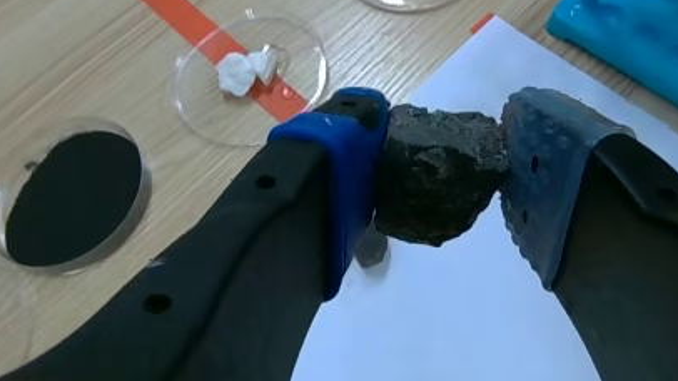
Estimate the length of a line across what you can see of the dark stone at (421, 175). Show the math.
Real size ≈ 2.3 cm
Edge pixels: (378, 171), (499, 183)
Size in pixels = √((499 - 378)² + (183 - 171)²) = 122 px
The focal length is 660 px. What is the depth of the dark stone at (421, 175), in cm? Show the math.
Distance from the camera = focal length · real size / size in pixels = 660 · 2.3 / 122 = 12.4 cm
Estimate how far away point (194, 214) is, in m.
0.344
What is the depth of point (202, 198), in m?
0.348
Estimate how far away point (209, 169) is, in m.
0.357
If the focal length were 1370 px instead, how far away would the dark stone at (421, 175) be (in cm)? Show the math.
Distance from the camera = focal length · real size / size in pixels = 1370 · 2.3 / 122 = 25.8 cm
